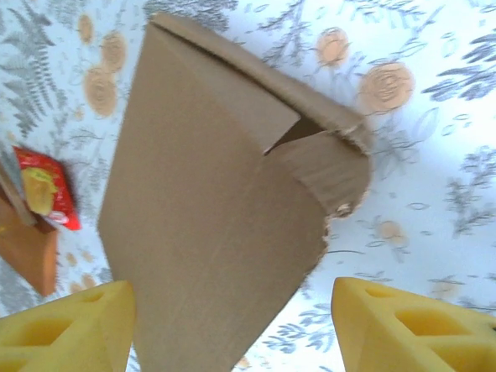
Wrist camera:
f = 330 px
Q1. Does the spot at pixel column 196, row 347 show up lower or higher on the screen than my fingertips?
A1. Lower.

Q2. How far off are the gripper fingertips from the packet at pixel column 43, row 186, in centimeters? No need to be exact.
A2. Around 36 cm.

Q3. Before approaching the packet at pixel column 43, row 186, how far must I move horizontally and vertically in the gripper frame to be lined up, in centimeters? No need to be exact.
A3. Left: 22 cm and down: 11 cm.

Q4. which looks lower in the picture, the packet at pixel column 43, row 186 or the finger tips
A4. The finger tips.

